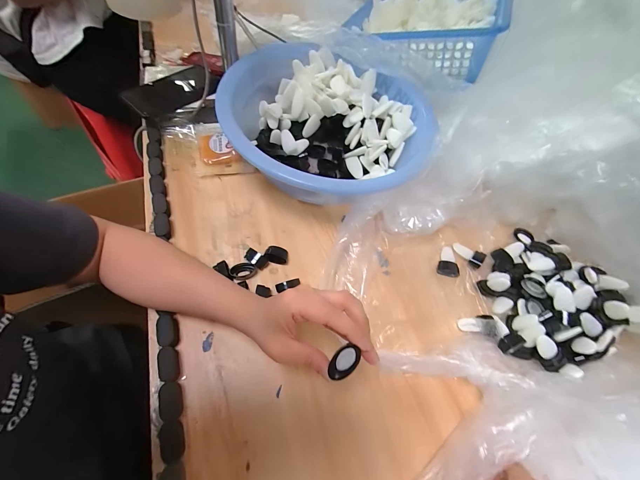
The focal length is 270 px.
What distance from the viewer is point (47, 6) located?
58.8 cm

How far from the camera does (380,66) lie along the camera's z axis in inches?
20.61

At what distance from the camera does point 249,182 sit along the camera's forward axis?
46.6 cm

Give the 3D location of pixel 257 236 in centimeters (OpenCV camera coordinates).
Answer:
(-9.6, -0.5, 42.1)

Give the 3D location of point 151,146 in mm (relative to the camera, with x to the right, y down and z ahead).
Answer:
(-287, -158, 467)

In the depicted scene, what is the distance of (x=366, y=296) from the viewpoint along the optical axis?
1.281ft

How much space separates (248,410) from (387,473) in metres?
0.164

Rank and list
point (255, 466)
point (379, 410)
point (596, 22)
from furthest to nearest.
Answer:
point (596, 22) → point (379, 410) → point (255, 466)

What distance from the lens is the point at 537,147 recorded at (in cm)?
47.1

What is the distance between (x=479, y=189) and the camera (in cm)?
44.6

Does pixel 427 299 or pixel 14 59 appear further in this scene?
pixel 14 59

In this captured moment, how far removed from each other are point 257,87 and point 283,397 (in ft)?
1.649

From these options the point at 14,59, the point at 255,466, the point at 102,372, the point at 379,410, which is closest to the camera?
the point at 255,466

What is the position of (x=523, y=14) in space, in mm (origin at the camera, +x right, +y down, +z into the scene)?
(409, -454, 553)

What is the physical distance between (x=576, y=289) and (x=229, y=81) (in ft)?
2.061

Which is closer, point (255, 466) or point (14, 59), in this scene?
point (255, 466)

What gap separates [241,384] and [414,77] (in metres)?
0.589

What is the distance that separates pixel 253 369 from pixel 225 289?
0.351 ft

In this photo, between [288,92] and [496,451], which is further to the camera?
[288,92]

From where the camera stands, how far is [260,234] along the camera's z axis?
0.422m

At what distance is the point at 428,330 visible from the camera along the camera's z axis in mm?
377

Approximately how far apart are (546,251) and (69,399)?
668mm

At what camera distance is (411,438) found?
0.309 meters
